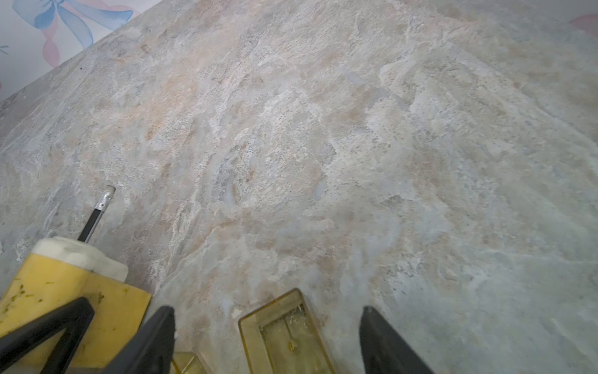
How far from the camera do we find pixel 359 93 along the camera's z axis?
25.7 cm

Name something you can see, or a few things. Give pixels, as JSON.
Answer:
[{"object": "yellow see-through tray", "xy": [290, 349]}]

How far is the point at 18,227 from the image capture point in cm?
28.1

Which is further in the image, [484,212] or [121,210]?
[121,210]

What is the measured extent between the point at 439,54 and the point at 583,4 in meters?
0.138

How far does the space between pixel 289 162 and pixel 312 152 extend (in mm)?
23

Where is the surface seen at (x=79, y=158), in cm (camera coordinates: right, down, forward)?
(-28.1, -3.3, 30.8)

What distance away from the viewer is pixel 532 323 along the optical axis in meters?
0.166

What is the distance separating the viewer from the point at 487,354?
0.539ft

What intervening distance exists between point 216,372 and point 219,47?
0.336 metres

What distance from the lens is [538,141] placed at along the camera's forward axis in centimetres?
20.6

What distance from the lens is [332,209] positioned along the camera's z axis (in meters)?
0.216

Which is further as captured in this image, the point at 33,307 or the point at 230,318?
the point at 230,318

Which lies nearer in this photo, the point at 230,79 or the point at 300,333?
the point at 300,333

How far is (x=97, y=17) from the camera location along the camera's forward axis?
1.423 feet

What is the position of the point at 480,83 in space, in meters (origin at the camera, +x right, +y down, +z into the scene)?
(0.150, -0.082, 0.234)

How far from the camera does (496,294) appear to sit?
0.573 ft

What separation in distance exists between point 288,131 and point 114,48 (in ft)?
1.231
